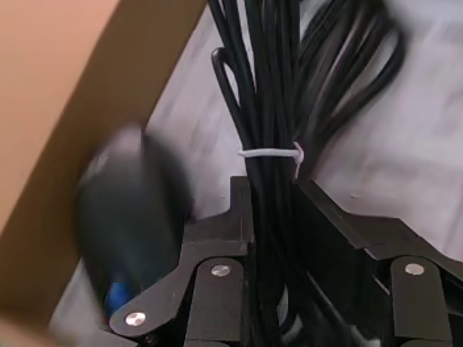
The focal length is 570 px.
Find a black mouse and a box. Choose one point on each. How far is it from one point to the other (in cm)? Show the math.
Black mouse: at (132, 189), depth ≈ 25.4 cm
Box: at (55, 29), depth ≈ 29.3 cm
Difference across the image ≈ 9.4 cm
Depth difference = 29.3 − 25.4 = 3.9 cm
Total distance = √(difference across the image² + depth difference²) = √(9.4² + 3.9²) = 10.2 cm
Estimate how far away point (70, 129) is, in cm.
27.3
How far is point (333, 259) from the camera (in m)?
0.14
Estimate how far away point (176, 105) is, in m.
0.31
